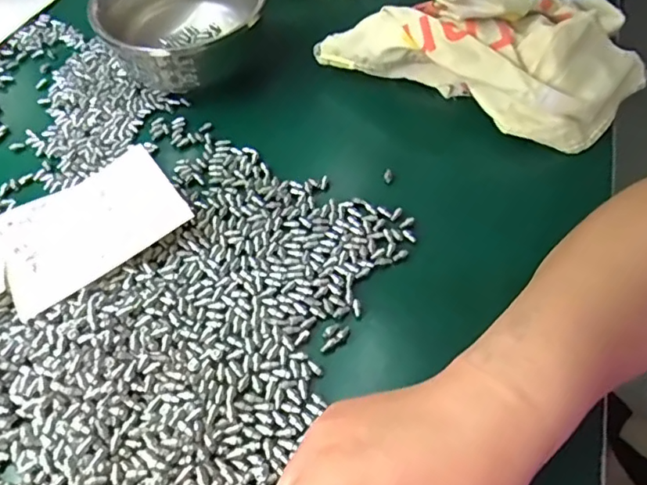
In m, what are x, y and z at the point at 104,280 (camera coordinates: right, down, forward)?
(-0.128, 0.022, 0.320)

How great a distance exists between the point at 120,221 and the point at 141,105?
12.1 centimetres

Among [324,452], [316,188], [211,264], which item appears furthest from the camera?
[316,188]

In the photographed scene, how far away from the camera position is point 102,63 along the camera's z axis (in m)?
0.45

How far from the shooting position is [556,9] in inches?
14.94

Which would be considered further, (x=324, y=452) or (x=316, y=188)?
(x=316, y=188)

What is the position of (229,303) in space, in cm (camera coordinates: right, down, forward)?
(-5.4, 3.5, 31.6)

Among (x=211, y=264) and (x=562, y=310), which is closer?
(x=562, y=310)

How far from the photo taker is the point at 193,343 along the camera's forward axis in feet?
0.99

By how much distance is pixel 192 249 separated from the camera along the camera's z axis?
33.9cm

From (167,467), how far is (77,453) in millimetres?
45

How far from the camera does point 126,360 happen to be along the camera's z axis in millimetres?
290

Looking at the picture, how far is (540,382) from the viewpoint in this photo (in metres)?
0.21

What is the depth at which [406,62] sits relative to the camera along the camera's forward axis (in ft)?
1.31

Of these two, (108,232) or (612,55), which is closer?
(108,232)

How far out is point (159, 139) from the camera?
39.7 cm

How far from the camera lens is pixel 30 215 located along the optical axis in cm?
35.1

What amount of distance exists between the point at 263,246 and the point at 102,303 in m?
0.10

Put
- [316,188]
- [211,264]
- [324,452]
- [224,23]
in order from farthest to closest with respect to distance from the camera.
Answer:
1. [224,23]
2. [316,188]
3. [211,264]
4. [324,452]

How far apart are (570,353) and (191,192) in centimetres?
24.7

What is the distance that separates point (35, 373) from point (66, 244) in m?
0.08

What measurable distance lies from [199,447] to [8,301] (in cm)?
14.6

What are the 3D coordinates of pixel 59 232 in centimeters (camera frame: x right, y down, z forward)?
(-16.4, -0.6, 34.1)
